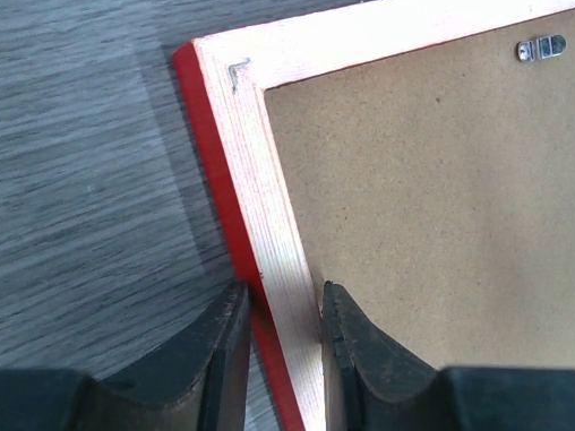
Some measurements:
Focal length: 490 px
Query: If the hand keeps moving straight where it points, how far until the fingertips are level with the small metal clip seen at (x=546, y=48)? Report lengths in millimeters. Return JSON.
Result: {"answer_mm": 93}
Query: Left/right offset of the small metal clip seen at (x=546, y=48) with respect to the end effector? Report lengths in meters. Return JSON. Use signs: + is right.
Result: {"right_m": 0.101}
